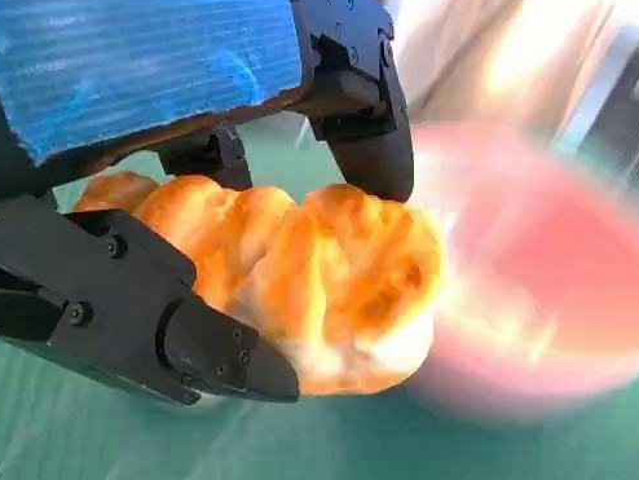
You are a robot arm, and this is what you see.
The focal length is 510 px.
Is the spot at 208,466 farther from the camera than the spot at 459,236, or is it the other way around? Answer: spot at 459,236
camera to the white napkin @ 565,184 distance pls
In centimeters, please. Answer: Not visible
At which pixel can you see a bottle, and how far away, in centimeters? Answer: Can't see any bottle
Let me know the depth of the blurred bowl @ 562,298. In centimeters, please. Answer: 35.3
